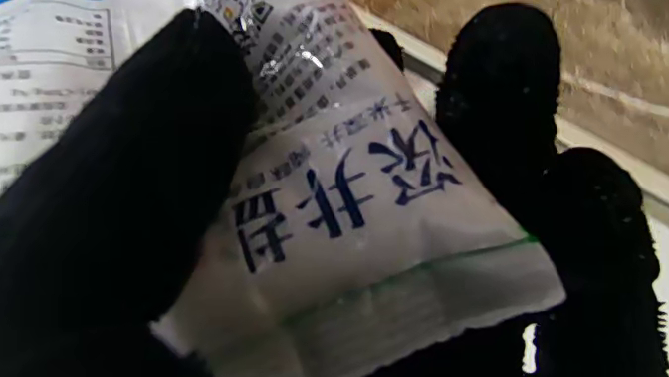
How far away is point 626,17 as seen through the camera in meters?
0.314

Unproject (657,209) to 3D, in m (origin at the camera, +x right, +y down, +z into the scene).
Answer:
(0.260, 0.016, 0.474)

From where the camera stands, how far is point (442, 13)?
45.4 cm

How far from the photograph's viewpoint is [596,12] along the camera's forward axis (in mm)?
328

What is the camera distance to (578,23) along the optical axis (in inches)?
13.68

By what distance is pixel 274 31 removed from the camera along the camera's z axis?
9.2cm

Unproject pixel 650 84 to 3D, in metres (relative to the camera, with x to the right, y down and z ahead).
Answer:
(0.190, -0.064, 0.348)

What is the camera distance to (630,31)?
12.63 inches

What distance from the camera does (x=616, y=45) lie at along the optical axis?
0.340 meters

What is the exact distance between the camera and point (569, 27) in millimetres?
357

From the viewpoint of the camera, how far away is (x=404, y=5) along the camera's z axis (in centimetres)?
48.8
